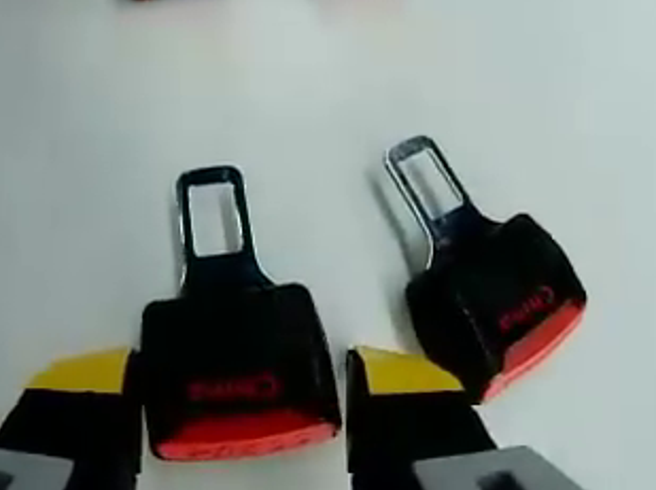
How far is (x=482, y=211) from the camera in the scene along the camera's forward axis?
0.546 feet

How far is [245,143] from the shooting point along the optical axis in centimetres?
15.8

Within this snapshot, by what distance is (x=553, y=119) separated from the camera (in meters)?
0.191

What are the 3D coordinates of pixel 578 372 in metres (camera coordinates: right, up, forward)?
(0.101, -0.053, 0.154)

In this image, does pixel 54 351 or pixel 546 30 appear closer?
pixel 54 351

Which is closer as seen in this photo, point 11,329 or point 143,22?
point 11,329

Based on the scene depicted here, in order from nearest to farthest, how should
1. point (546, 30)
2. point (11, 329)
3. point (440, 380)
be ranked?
point (440, 380) < point (11, 329) < point (546, 30)

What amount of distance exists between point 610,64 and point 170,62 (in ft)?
0.810

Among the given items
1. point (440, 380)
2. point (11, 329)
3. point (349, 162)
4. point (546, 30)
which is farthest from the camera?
point (546, 30)

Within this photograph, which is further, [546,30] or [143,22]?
[546,30]

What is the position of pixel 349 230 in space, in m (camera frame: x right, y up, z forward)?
(0.007, 0.005, 0.155)

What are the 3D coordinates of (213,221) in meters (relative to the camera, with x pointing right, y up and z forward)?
(-0.038, 0.007, 0.146)

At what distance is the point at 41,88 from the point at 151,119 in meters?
0.055

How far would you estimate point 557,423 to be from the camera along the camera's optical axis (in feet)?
0.478

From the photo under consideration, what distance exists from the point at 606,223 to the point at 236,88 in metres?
0.174

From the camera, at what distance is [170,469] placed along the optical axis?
119mm

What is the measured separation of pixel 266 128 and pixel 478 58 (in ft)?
0.364

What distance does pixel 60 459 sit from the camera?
0.202 ft

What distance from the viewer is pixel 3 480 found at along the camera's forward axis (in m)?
0.052

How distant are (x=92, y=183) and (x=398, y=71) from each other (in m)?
0.132

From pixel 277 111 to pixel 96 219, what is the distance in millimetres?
78

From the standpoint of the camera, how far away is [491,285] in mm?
132

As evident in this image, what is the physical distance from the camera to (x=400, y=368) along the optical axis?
0.104m
